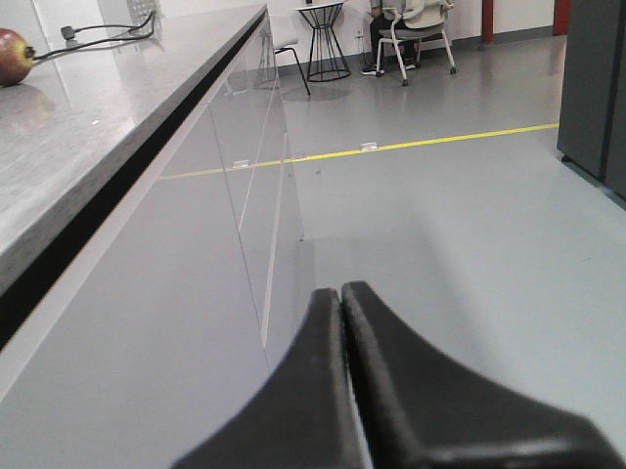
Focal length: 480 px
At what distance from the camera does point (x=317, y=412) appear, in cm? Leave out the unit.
6.2

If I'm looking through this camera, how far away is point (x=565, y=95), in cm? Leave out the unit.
215.9

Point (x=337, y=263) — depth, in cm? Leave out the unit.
177.9

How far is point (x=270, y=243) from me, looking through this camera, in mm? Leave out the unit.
974

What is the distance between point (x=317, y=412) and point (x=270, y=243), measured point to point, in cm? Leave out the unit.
91.5

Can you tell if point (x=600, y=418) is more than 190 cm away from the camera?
No

